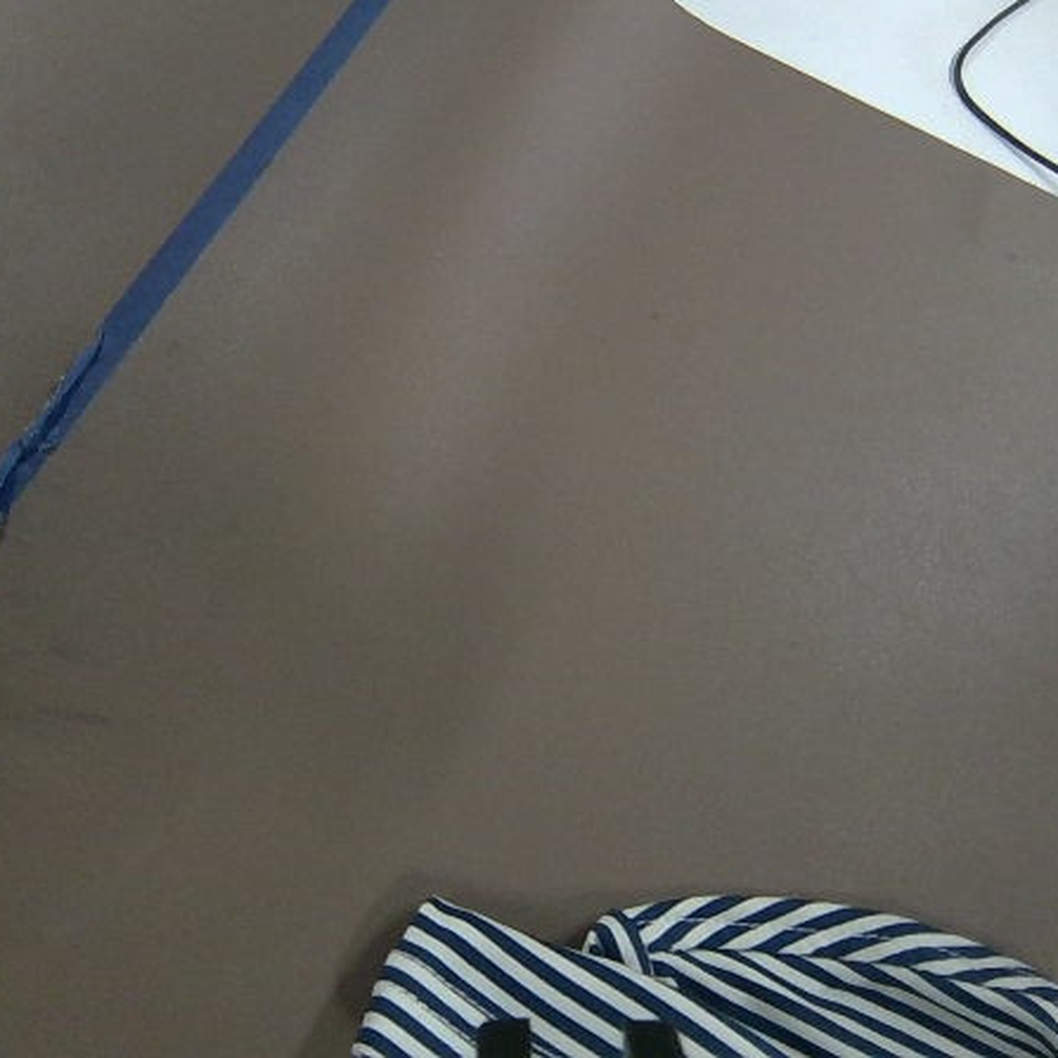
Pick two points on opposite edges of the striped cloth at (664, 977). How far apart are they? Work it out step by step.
Real size ≈ 15.1 cm
Opposite edges: (382, 977), (1044, 977)
Size in pixels = 1044 - 382 = 662 px
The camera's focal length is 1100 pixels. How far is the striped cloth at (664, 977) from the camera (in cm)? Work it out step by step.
Depth = focal length * real size / size in pixels = 1100 * 15.1 / 662 = 25.1 cm
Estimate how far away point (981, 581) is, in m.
0.297
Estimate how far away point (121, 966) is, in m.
0.222
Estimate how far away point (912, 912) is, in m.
0.258
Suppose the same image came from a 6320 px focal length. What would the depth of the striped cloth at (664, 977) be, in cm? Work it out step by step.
Depth = focal length * real size / size in pixels = 6320 * 15.1 / 662 = 144.2 cm
